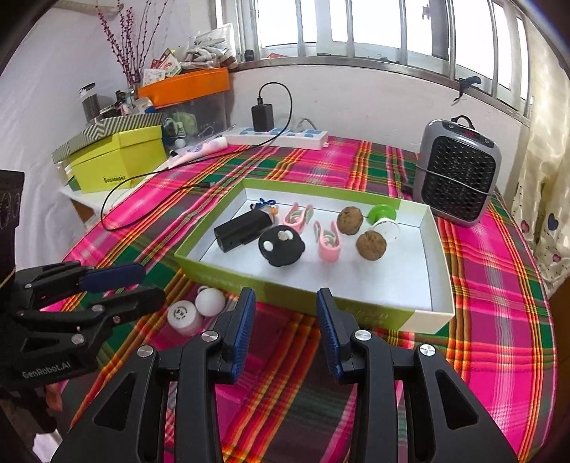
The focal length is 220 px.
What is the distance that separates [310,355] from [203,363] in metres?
0.11

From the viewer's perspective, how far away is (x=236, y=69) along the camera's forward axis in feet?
1.72

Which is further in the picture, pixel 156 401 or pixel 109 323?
pixel 109 323

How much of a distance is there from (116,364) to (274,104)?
0.69 m

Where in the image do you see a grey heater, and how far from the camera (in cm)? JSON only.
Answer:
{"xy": [458, 174], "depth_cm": 19.9}

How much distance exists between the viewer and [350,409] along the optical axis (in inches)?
4.45

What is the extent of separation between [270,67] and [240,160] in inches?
13.73

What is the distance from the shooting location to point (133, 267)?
0.14 metres

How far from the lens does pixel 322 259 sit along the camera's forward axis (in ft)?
0.70

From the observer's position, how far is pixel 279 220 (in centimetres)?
26.2

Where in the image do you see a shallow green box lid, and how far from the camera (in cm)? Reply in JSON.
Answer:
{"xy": [438, 281], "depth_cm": 16.1}

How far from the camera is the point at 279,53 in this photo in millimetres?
501

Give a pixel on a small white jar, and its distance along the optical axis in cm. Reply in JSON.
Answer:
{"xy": [183, 315], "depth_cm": 15.7}

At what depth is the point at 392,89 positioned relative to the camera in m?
0.41

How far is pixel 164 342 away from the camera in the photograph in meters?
0.16

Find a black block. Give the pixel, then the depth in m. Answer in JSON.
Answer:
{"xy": [242, 229], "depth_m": 0.220}

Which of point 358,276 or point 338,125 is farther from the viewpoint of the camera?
point 338,125

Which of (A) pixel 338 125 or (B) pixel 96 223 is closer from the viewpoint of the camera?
(B) pixel 96 223

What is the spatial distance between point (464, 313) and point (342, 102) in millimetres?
557

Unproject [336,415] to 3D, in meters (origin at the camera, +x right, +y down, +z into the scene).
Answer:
(0.036, 0.121, 0.111)

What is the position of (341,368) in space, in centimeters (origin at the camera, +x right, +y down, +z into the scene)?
(2.1, 4.7, 6.7)
